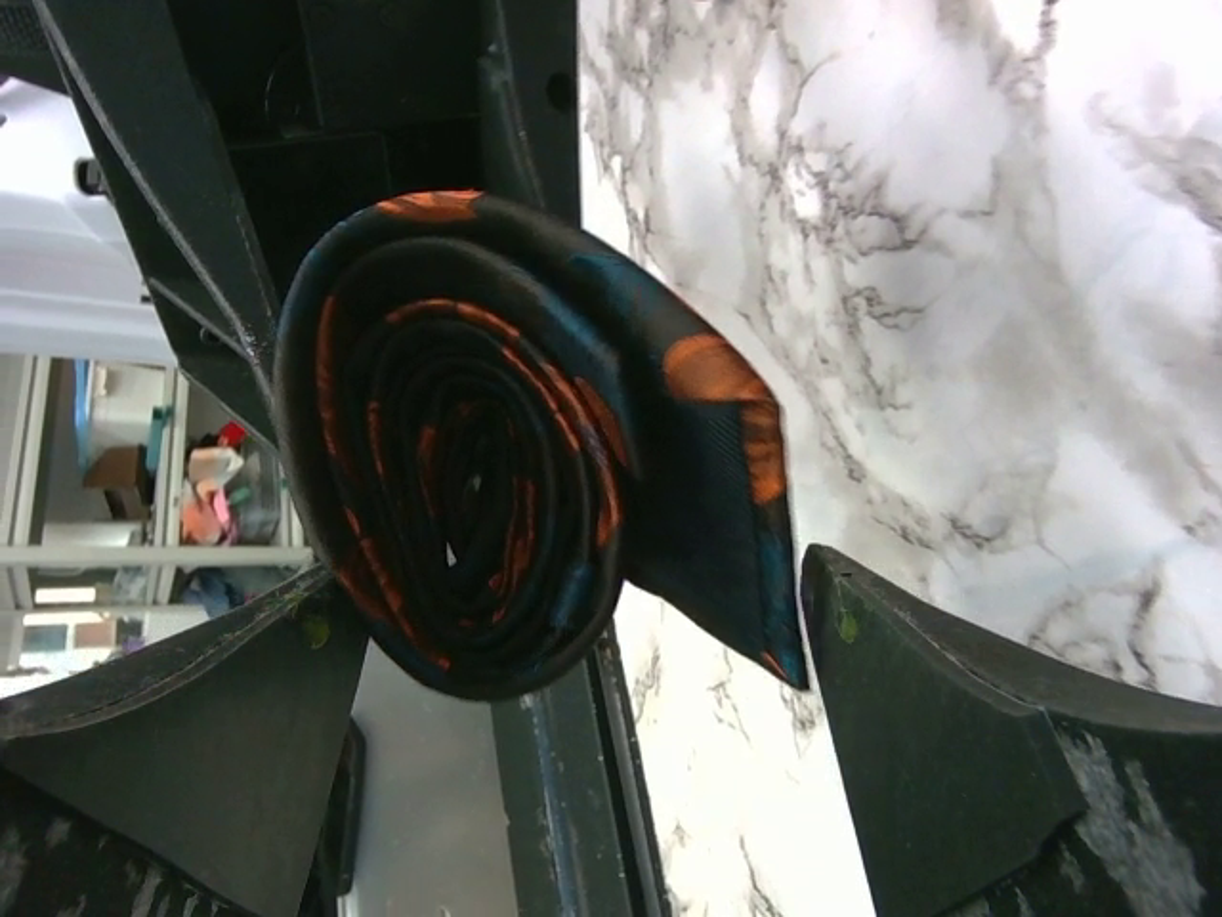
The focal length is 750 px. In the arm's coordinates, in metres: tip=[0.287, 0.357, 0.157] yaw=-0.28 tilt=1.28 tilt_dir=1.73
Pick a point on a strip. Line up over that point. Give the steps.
Strip: at (520, 430)
Going straight down, the gripper lands at: (585, 561)
Gap right in the picture ≈ -0.001 m
Gap up in the picture ≈ 0.026 m
Picture right, in the arm's axes = (cos(yaw), sin(yaw)) = (cos(-0.28), sin(-0.28)) = (0.961, -0.276)
Picture up, in the arm's axes = (-sin(yaw), cos(yaw)) = (0.276, 0.961)
Move = gap right × picture right + gap up × picture up = -0.001 × (0.961, -0.276) + 0.026 × (0.276, 0.961) = (0.006, 0.025) m
Goal = tip + move = (0.287, 0.357) + (0.006, 0.025) = (0.293, 0.382) m
Distance to move = √(0.006² + 0.025²) = 0.026 m
Lined up to begin with (within 0.02 m)? 0.026 ≥ 0.02, so no
